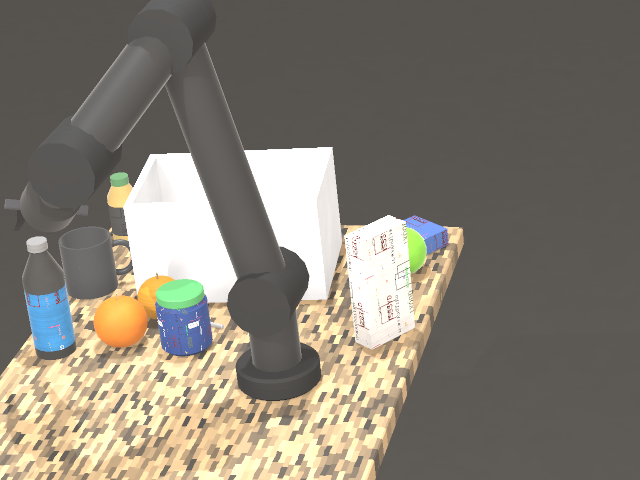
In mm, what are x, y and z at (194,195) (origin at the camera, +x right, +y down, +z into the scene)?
(-205, -73, 3106)

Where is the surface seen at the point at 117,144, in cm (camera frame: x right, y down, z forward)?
(-26.2, -12.4, 246.0)

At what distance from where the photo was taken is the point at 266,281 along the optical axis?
102.55 inches

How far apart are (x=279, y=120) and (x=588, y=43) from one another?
3.727ft

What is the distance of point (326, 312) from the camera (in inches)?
114.45

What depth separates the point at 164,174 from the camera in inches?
121.88

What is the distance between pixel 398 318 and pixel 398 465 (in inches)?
57.75

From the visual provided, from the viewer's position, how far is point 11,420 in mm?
2707

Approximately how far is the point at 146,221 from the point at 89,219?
2.675 meters

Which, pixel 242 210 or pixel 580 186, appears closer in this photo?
pixel 242 210

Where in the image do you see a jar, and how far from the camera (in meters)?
(183, 317), 2.792 meters

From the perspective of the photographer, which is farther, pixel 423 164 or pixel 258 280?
pixel 423 164

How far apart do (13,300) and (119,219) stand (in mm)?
2034

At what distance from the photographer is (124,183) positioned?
3.163 metres

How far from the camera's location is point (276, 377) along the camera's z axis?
8.768 feet

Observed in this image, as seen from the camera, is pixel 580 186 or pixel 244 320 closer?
pixel 244 320

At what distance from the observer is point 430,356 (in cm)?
464.4

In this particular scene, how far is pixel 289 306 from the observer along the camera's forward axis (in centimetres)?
261.3

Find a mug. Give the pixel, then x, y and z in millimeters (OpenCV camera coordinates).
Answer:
(90,262), at (-362, 35, 2998)
